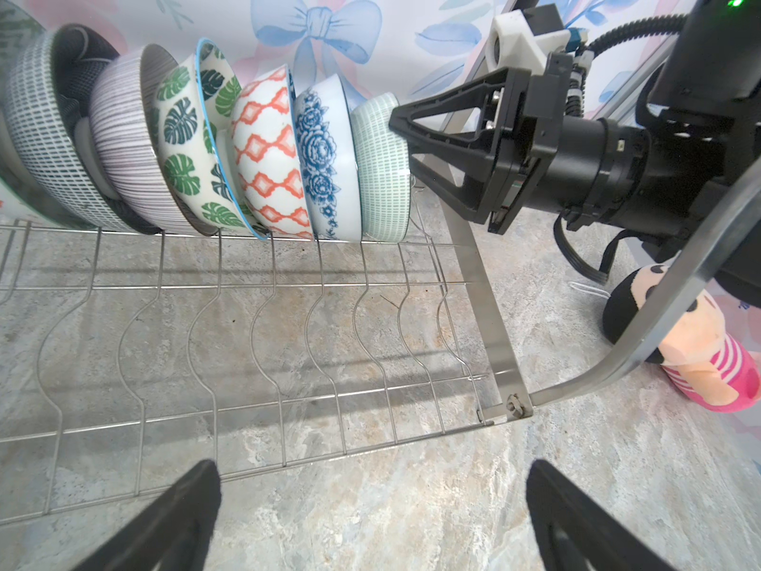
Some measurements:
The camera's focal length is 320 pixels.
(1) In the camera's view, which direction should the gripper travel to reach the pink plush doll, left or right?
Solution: right
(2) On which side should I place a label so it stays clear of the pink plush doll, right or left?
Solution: left
